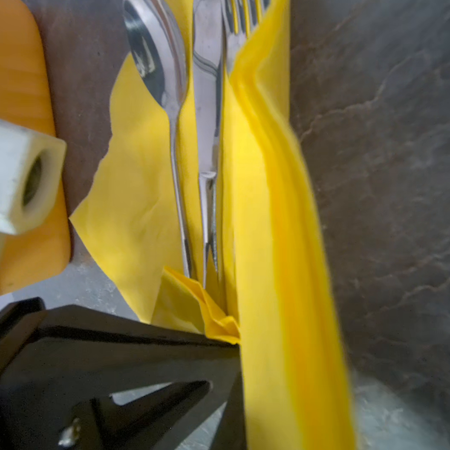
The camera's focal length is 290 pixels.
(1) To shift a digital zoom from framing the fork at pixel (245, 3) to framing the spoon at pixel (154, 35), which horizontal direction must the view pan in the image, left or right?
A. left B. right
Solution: A
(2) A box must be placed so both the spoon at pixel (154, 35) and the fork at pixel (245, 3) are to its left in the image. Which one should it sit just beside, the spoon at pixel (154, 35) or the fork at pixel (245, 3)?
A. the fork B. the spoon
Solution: A
